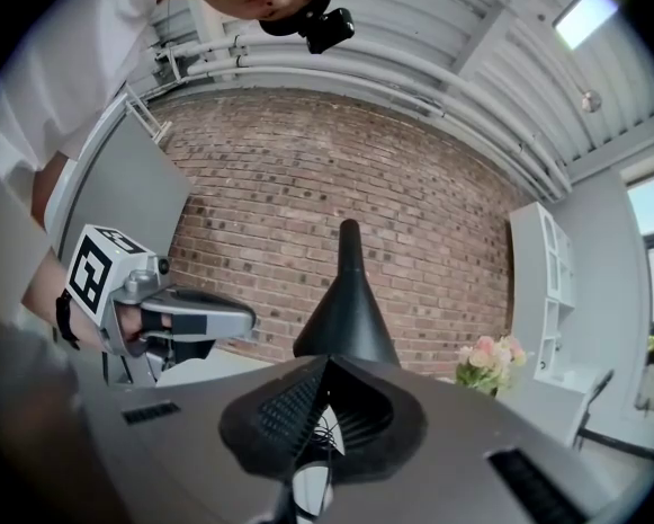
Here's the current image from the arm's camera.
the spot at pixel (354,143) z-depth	92.0 cm.
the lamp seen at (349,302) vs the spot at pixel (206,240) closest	The lamp seen at (349,302).
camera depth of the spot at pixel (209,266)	72.5 cm.
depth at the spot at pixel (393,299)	78.7 cm.
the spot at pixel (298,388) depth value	7.2 cm.
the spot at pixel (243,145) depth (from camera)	84.9 cm.
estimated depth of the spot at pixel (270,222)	78.6 cm.
